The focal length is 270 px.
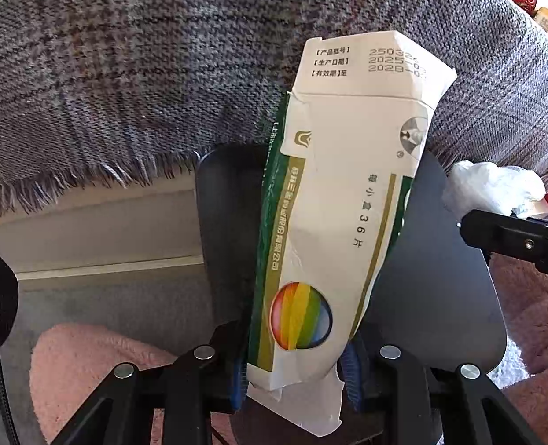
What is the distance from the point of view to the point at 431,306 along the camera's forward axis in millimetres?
139

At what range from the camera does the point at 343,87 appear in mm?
66

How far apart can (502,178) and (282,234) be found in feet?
0.338

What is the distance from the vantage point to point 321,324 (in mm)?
73

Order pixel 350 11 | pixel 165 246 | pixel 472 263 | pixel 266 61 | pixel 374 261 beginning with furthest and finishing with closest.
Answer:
pixel 165 246 > pixel 472 263 > pixel 266 61 > pixel 350 11 > pixel 374 261

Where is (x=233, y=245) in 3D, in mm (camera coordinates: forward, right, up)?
(144, -22, -12)

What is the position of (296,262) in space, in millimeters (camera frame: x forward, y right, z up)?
(74, 6, -11)

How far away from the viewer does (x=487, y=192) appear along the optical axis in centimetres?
9.3

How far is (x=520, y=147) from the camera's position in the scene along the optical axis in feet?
0.601

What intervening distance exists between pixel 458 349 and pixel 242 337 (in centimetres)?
13.7

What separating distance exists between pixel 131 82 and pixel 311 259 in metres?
0.117

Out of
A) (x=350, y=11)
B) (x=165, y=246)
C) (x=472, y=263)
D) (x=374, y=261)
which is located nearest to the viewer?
(x=374, y=261)

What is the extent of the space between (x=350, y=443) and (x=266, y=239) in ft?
0.378

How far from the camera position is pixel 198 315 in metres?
0.301

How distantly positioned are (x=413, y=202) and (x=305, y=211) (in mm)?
137

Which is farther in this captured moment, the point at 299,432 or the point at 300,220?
the point at 299,432

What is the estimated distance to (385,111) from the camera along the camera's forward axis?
5.8 cm

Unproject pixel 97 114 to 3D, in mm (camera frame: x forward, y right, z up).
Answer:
(115, -96, 58)

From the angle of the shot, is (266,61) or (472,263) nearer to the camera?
(266,61)

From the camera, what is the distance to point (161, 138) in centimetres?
14.6

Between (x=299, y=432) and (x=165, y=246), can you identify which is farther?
(x=165, y=246)

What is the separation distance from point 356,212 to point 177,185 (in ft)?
0.517

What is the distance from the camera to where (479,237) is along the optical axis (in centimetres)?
9.3
